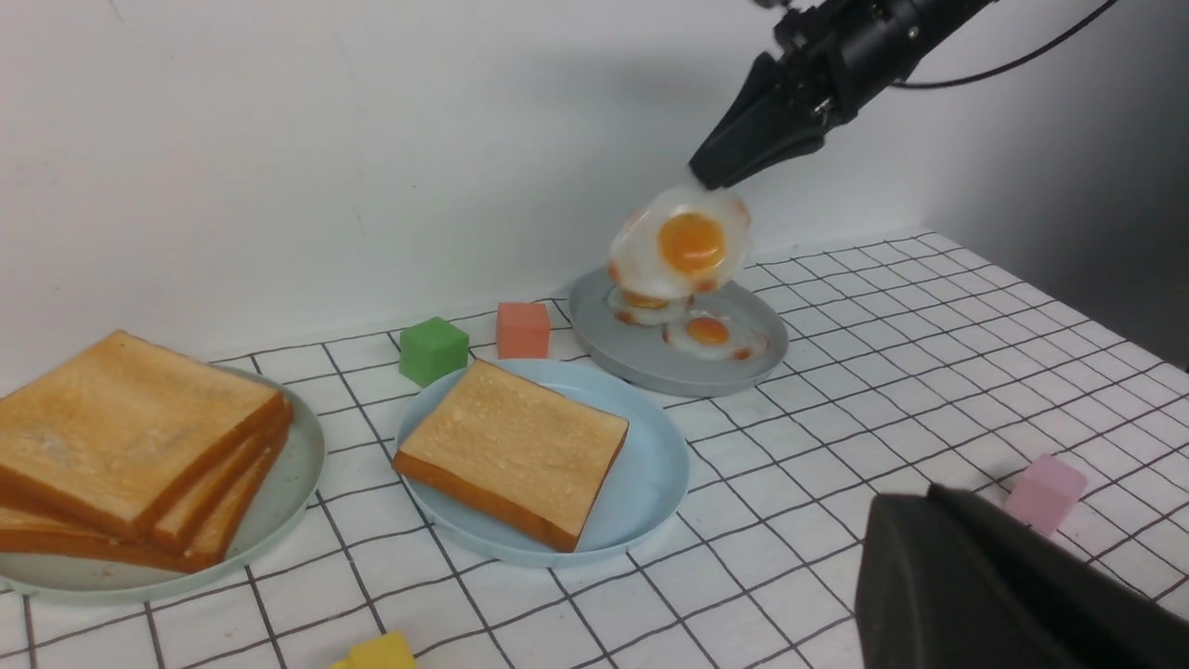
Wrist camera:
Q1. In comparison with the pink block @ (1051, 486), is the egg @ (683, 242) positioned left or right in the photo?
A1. Left.

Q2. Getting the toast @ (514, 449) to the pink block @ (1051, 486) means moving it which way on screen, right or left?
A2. Right.

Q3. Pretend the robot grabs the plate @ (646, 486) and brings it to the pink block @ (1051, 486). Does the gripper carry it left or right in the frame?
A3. Right.

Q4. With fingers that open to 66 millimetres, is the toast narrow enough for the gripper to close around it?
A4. No.

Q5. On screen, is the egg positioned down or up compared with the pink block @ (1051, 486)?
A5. Up.

